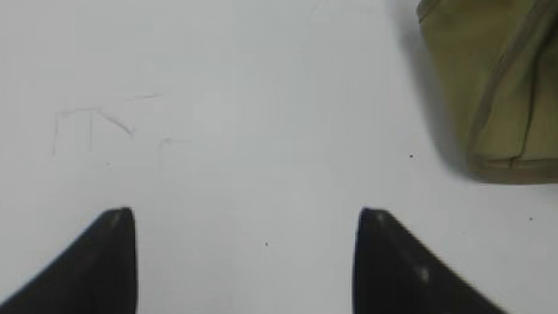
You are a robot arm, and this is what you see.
How much space is there between your fingertips and the bag located at (x=527, y=52)?
26.9 cm.
